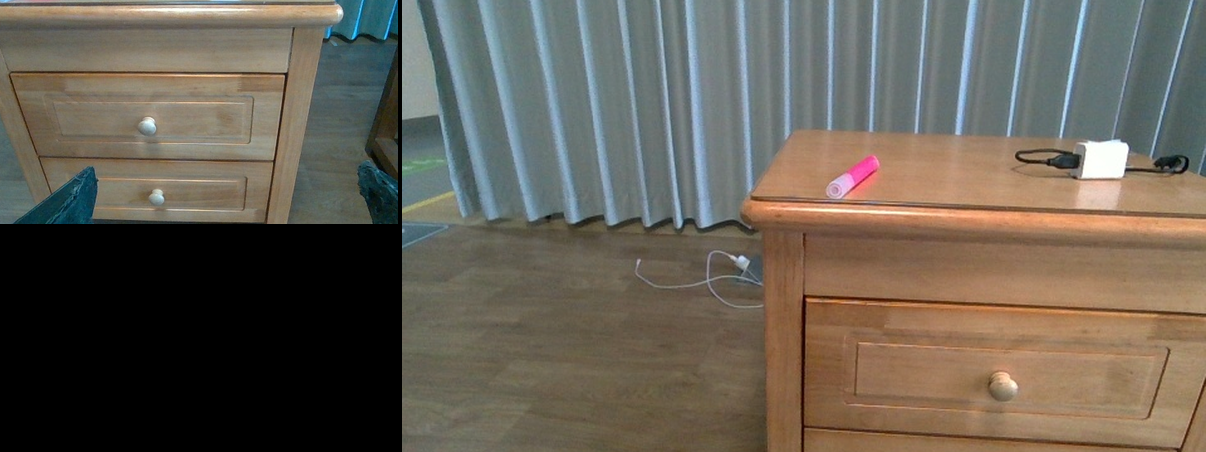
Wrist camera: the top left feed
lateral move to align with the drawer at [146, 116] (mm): left: 82
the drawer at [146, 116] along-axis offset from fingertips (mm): 318
